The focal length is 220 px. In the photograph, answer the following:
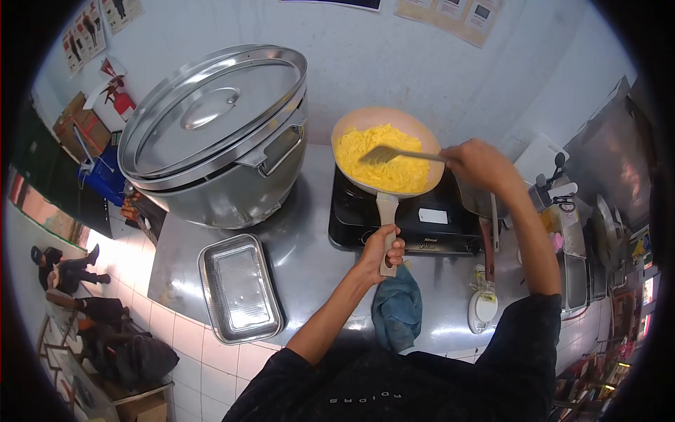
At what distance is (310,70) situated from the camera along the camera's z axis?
67.5 cm

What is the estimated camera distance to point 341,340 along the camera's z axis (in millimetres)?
516

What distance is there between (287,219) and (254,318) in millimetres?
378

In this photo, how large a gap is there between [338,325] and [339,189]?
1.216 ft

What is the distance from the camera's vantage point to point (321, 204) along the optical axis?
3.379ft

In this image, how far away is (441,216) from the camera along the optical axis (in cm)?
58.5

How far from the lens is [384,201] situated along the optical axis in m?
0.468

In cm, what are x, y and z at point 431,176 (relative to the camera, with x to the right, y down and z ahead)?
(26.6, -10.9, 56.2)

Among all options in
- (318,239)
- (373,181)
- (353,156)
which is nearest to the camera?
(373,181)

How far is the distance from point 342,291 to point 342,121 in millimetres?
437

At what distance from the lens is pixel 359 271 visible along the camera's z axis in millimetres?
368

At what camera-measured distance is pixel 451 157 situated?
12.30 inches

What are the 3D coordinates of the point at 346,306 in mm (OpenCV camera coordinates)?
(16, 161, 359)

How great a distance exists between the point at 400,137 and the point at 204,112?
0.522m

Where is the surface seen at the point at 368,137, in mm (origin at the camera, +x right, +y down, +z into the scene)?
(87, -218, 575)

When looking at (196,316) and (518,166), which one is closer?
(196,316)

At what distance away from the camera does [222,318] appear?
0.516m

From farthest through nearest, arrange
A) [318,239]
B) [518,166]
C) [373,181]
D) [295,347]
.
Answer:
1. [318,239]
2. [518,166]
3. [373,181]
4. [295,347]

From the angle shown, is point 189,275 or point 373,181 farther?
point 189,275

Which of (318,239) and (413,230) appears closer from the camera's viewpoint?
(413,230)

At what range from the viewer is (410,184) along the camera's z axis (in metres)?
0.528

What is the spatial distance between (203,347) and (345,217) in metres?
1.488

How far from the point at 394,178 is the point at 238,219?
0.437 meters
